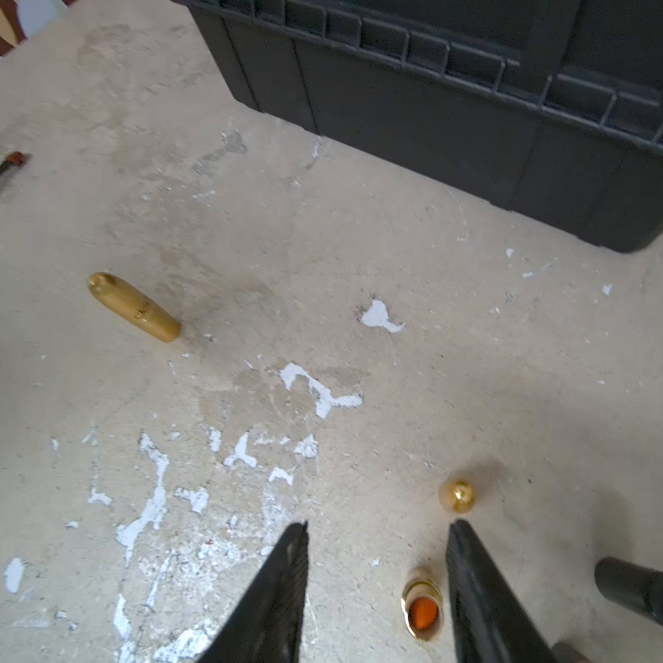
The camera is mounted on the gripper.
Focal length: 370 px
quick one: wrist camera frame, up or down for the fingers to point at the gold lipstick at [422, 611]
Down
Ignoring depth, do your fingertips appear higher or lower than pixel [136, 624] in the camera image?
Higher
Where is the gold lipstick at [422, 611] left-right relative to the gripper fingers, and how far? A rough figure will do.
0.02 m to the right
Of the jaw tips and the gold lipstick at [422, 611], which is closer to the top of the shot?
The jaw tips
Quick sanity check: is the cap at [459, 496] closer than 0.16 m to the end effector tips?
Yes
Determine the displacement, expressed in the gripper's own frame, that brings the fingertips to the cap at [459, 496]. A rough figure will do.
0.04 m to the right, then 0.07 m down, then 0.07 m forward
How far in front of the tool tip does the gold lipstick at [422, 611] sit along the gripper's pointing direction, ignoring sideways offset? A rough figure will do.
0.03 m
